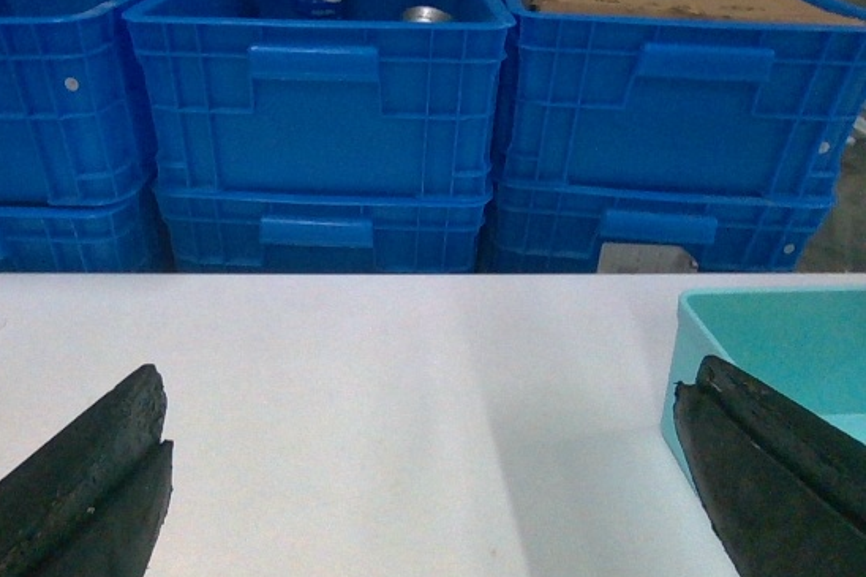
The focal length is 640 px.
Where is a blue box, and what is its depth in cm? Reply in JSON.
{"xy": [368, 103], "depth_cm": 53.4}
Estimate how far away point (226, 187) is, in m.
0.586
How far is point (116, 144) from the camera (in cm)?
54.2
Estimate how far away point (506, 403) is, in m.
0.439
